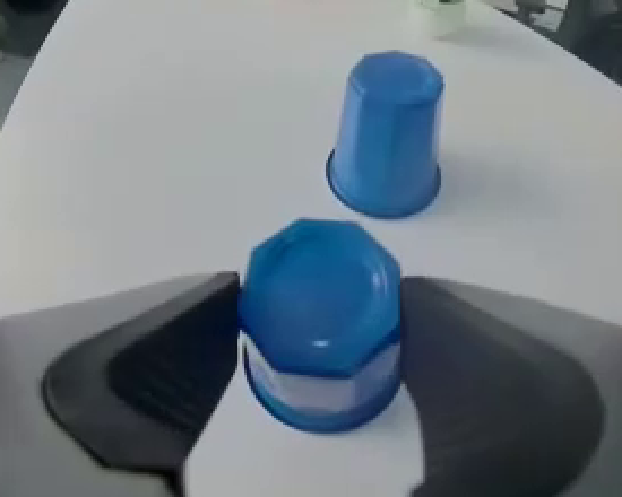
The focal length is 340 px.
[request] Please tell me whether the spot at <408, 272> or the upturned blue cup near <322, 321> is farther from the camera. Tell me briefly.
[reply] The spot at <408, 272> is farther.
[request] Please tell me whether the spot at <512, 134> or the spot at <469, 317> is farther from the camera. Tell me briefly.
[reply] The spot at <512, 134> is farther.
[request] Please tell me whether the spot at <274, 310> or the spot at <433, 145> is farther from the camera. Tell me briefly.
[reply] The spot at <433, 145> is farther.
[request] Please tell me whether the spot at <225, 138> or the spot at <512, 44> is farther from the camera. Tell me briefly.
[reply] The spot at <512, 44> is farther.
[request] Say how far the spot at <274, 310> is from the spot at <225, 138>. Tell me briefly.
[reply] Looks like 0.170 m.
